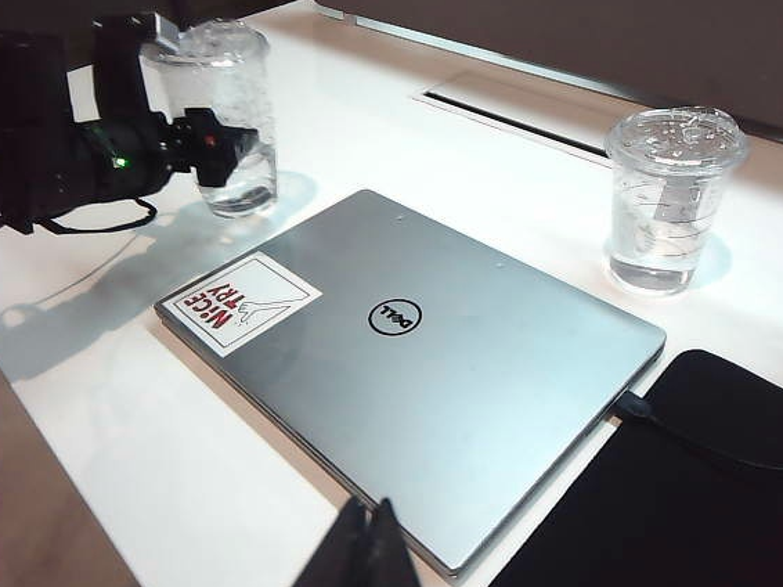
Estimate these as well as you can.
Input: The cup lid located at column 679, row 140, left of the hand or right of it?
Output: right
Input: what depth is the cup lid located at column 679, row 140 at
Round it. Spell it out.
Output: forty-five centimetres
Input: Q: lateral offset of the silver Dell laptop from the end effector's fingertips. Round it. Spell it out.
Output: right by one centimetre
Input: distance from camera to the silver Dell laptop? Round it. Spell it out.
Output: forty-three centimetres
